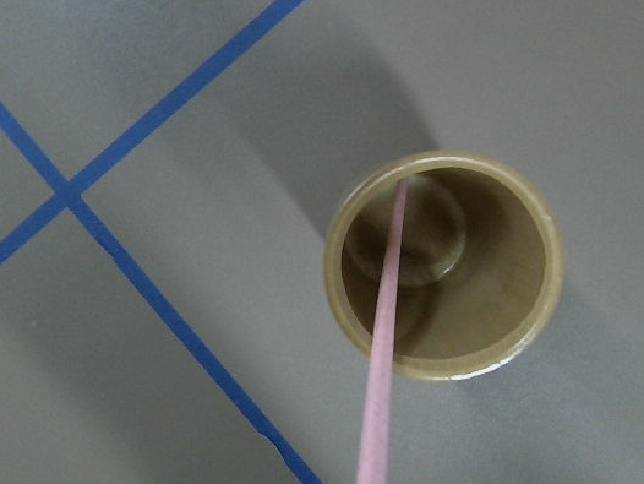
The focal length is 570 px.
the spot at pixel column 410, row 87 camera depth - 0.314 metres
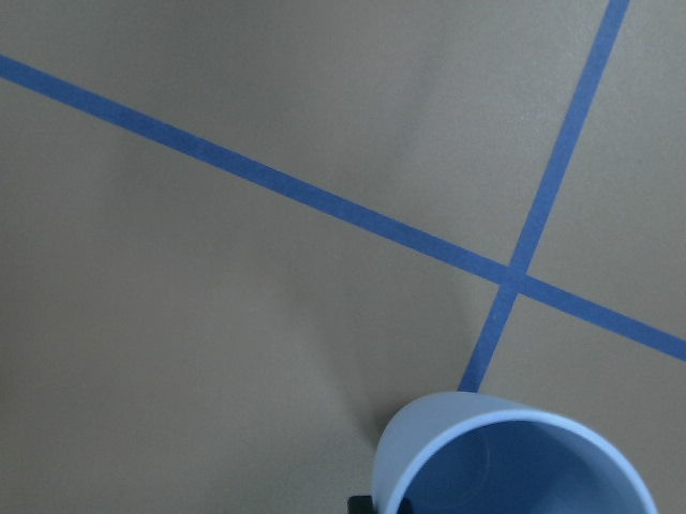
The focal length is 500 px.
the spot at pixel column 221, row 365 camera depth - 0.239 metres
